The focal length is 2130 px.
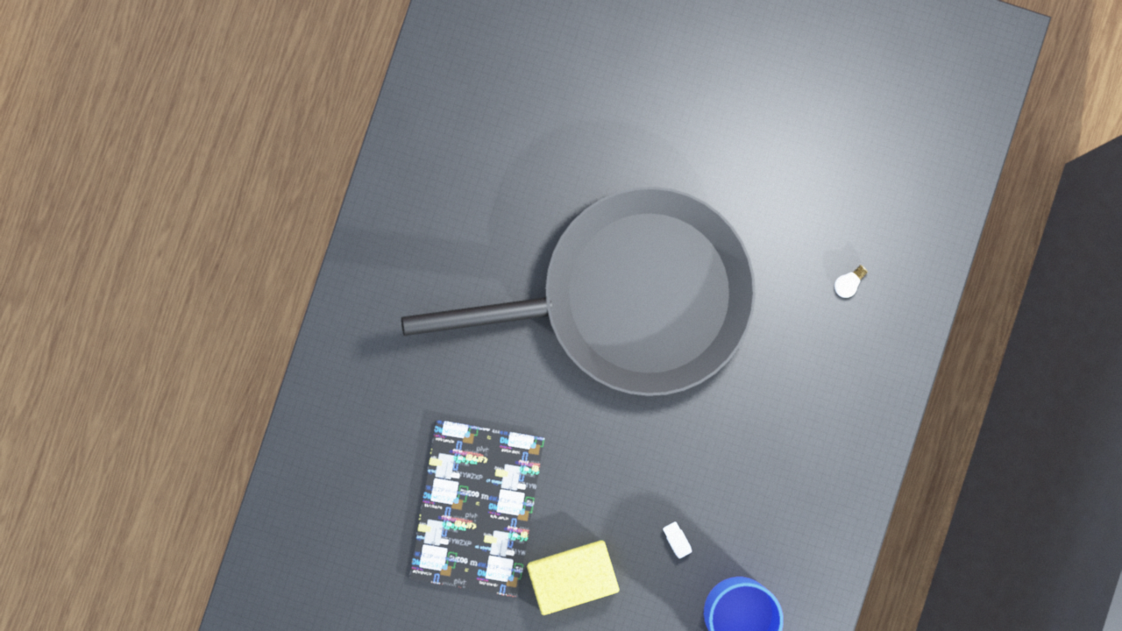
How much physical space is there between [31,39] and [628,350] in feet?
4.566

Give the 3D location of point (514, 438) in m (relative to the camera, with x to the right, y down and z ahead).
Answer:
(-0.053, 0.142, 2.459)

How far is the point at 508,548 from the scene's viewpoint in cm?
245.2

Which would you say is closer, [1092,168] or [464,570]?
[464,570]

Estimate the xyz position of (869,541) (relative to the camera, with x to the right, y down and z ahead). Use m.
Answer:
(0.358, 0.262, 2.463)

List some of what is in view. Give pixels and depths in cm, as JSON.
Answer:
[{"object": "sponge", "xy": [572, 577], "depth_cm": 242.5}, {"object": "pan", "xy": [636, 293], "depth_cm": 247.3}]

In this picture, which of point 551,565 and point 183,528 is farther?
point 183,528

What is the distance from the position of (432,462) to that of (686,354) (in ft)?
1.050

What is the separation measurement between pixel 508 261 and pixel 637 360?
0.622 feet

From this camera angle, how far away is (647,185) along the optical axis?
248.4 cm

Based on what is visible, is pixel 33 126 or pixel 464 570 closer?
pixel 464 570

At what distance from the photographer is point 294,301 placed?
3.373 meters

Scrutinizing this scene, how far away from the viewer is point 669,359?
246.9cm

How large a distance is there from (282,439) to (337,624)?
0.223 m

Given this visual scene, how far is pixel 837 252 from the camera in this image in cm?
248.0

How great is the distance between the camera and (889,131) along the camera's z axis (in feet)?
8.159

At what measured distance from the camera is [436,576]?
245.1cm

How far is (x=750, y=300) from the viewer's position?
7.986 ft
